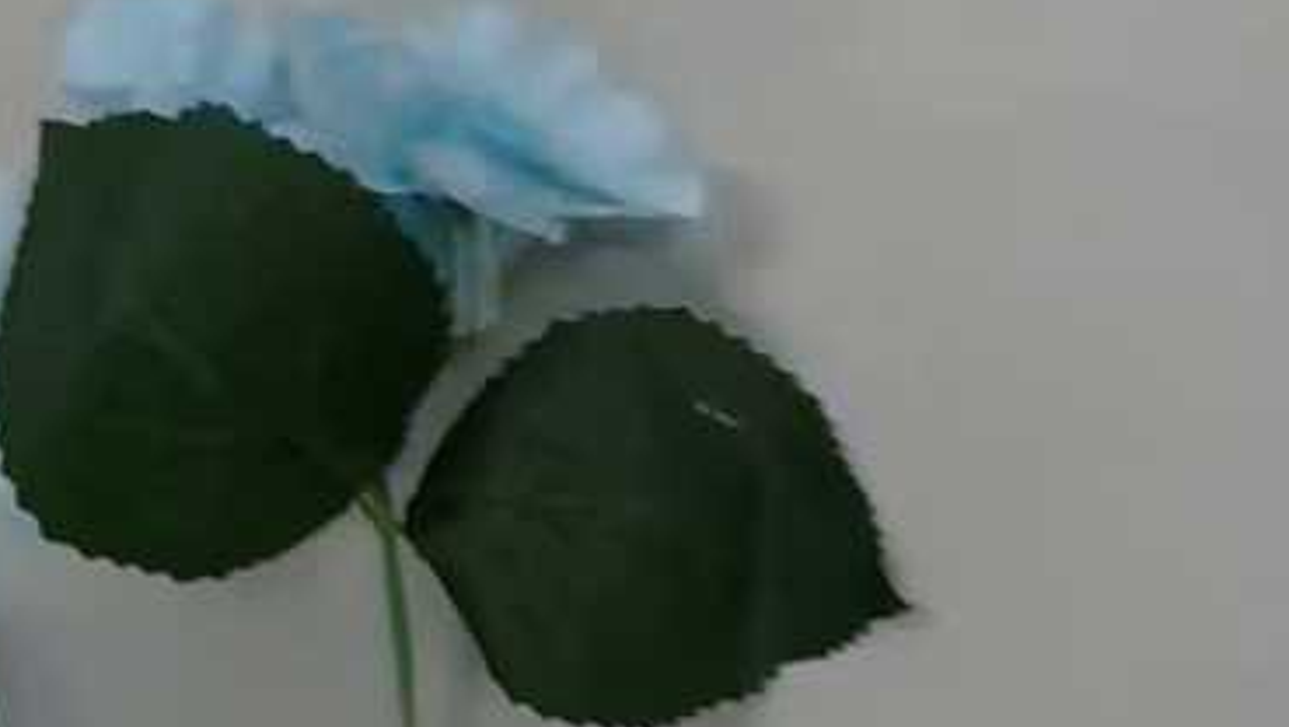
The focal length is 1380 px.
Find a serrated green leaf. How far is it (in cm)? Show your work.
Position in the image: (204, 337)
Endpoints: (8, 300), (421, 394)
Size in pixels = √((421 - 8)² + (394 - 300)²) = 424 px
Actual size ≈ 8.1 cm
Distance = focal length · actual size / size in pixels = 1380 · 8.1 / 424 = 26.4 cm
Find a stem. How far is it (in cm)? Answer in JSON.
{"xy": [403, 648], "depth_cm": 34.3}
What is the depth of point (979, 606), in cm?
28.5
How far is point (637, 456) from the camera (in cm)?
28.1
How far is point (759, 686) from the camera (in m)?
0.302
